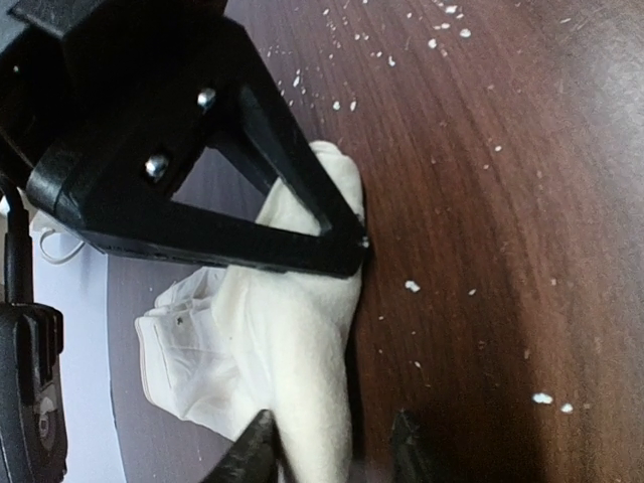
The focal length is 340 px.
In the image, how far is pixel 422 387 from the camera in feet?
0.306

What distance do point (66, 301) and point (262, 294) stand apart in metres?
0.541

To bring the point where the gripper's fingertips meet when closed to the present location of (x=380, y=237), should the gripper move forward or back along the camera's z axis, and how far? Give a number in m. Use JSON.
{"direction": "forward", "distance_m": 0.018}

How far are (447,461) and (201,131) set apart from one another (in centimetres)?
11.3

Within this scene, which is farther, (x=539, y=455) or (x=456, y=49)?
(x=456, y=49)

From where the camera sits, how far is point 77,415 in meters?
0.384

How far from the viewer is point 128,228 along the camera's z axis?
0.198 ft

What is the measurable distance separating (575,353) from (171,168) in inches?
4.13

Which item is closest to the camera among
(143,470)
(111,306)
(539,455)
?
(539,455)

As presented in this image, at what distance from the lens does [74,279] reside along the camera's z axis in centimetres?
45.9

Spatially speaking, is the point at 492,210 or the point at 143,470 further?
the point at 143,470

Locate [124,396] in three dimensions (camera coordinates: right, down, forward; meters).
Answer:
(-0.269, 0.189, 0.357)

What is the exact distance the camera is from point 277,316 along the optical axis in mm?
94

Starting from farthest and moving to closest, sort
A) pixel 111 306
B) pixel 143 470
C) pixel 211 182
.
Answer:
pixel 111 306 > pixel 143 470 > pixel 211 182

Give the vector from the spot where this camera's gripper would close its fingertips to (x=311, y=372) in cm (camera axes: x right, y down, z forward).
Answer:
(-0.6, -2.0, -0.6)

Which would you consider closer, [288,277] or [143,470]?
[288,277]

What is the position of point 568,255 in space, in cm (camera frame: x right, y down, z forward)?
(5.8, 0.1, 6.9)

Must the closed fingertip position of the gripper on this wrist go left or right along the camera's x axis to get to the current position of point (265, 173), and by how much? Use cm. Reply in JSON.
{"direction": "left", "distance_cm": 2.3}

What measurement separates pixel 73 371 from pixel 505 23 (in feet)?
2.050

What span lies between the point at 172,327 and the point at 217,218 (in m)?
0.097

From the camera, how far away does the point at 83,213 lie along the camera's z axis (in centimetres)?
5.3

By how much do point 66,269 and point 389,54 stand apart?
58.9 centimetres

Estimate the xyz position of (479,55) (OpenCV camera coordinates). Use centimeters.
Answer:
(4.8, -6.3, 9.0)

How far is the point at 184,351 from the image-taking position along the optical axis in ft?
0.470

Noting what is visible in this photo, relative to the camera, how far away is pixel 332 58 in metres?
0.141

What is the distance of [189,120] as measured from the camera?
6.8cm

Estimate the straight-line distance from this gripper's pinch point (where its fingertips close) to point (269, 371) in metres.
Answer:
0.026
